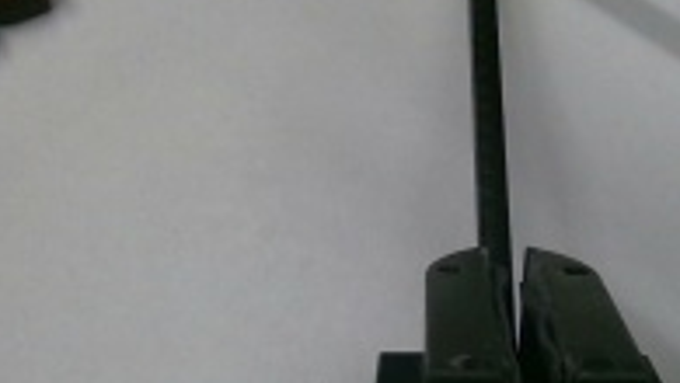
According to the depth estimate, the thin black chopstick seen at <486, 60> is 15.8 centimetres from the camera.
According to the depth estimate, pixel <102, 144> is 17.3 centimetres from the camera.
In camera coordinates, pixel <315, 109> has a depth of 16.8 centimetres.
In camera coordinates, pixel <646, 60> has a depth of 16.0 centimetres.
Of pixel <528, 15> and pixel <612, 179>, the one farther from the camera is pixel <528, 15>.
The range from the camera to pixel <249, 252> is 15.4 centimetres.
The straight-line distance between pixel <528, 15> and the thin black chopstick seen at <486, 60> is 2.2 centimetres.
